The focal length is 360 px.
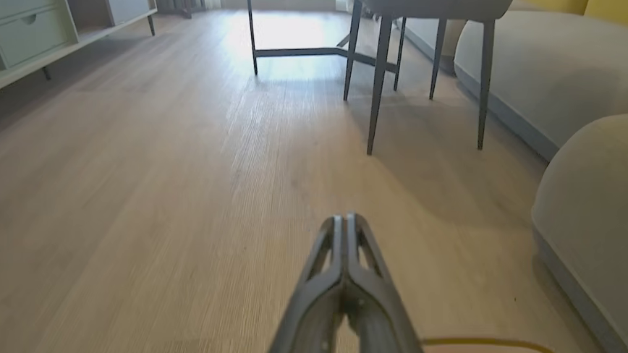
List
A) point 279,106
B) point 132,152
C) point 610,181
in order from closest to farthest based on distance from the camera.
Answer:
point 610,181 < point 132,152 < point 279,106

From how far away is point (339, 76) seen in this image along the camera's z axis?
71.30 inches

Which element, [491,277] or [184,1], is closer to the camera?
[491,277]

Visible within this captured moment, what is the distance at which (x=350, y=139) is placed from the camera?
1226 mm

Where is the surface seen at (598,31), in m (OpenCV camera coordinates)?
(0.970, -0.500, 1.094)

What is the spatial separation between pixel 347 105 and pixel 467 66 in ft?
1.89

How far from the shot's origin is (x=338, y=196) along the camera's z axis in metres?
0.96

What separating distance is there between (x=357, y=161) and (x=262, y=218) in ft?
1.20

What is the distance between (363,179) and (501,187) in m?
0.40

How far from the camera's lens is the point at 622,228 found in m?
0.46

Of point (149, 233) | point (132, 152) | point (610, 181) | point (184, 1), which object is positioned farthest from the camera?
point (184, 1)

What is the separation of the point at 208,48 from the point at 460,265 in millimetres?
2094

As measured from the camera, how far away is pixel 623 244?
0.46m

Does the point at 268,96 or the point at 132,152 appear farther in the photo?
the point at 268,96

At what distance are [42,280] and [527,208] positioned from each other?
112.8 cm

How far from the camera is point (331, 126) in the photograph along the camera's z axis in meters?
1.33

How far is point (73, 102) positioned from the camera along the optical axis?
157.4 centimetres

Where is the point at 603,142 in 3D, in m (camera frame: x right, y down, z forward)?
(0.468, -0.055, 0.521)

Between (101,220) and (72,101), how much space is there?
0.93m

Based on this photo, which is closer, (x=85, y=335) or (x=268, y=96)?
(x=85, y=335)

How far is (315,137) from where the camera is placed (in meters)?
1.25

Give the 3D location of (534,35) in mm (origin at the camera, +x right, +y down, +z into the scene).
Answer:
(737, -478, 1109)

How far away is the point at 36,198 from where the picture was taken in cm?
100.9
